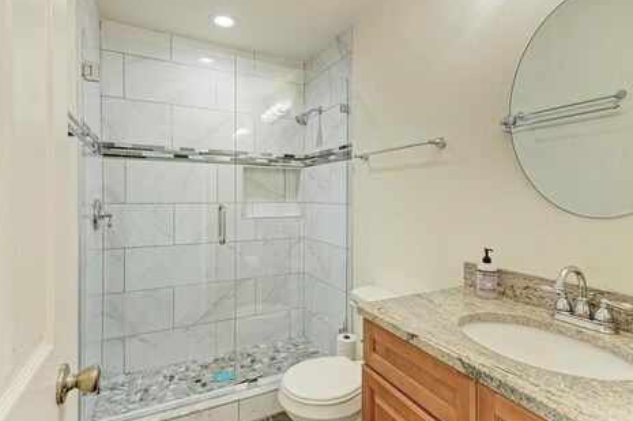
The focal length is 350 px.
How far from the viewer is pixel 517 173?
1305mm

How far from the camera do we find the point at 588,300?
108 cm

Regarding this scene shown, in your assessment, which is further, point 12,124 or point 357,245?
point 357,245

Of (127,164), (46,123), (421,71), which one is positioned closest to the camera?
(46,123)

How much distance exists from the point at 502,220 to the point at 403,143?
68 cm

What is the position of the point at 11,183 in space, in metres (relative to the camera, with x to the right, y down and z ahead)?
(-0.39, -0.04, 0.45)

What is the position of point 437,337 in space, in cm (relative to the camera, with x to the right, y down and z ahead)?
(33, 34, 97)

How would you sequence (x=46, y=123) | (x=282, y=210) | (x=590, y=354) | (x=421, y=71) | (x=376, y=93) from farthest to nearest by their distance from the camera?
(x=282, y=210) > (x=376, y=93) > (x=421, y=71) > (x=590, y=354) > (x=46, y=123)

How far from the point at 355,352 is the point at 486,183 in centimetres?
119

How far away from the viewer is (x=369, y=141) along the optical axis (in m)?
2.12

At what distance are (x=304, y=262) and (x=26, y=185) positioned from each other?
8.46 feet

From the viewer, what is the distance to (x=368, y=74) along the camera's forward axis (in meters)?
2.12

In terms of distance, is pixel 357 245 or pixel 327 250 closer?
pixel 357 245

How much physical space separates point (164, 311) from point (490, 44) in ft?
8.47

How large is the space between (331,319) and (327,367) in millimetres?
779

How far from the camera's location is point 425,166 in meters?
1.71

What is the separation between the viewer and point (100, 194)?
2197mm

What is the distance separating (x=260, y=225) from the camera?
2.89 m

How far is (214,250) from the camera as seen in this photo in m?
2.75

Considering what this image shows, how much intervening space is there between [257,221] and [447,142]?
1.74m

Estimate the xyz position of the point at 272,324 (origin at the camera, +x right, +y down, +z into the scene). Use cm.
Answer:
(-36, 94, 295)

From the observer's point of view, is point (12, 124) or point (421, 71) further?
point (421, 71)

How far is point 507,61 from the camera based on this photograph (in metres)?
1.33
